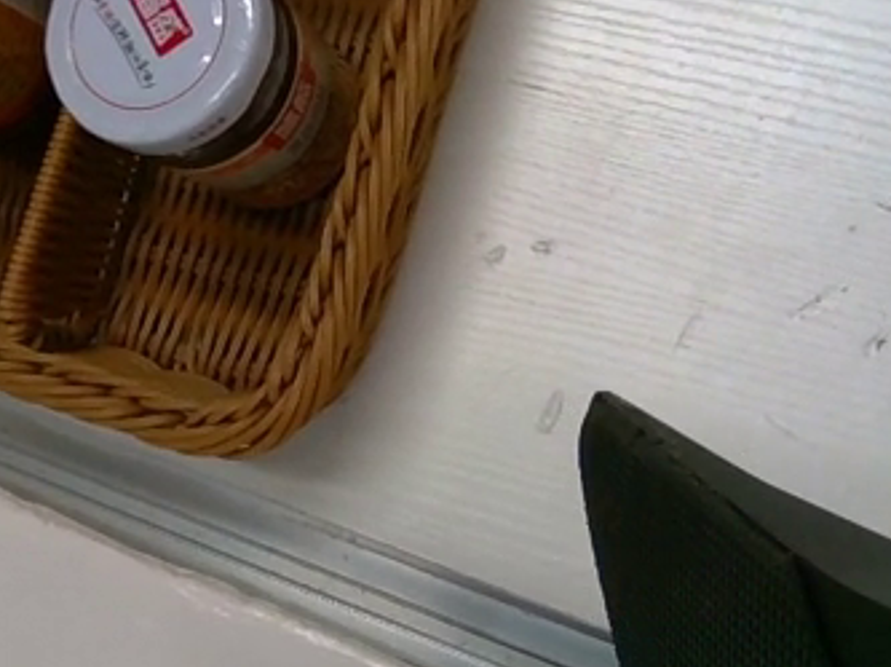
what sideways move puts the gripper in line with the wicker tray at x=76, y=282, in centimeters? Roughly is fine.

left 7cm

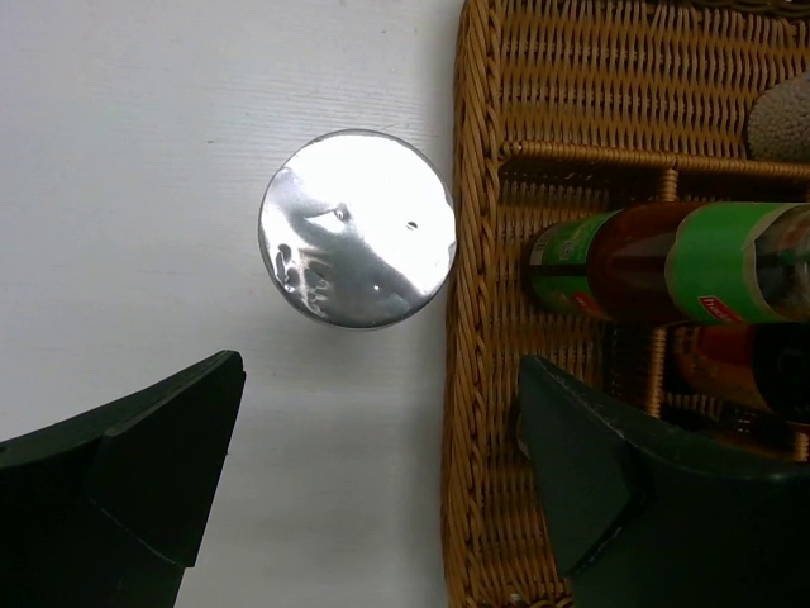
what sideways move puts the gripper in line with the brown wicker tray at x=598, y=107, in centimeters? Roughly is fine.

right 12cm

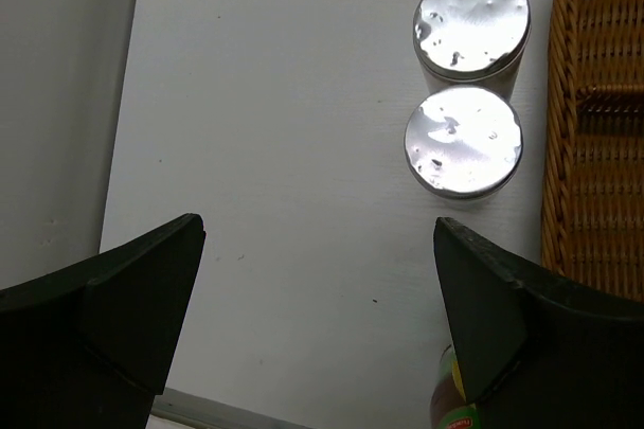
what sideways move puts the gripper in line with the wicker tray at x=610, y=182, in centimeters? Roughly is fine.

right 21cm

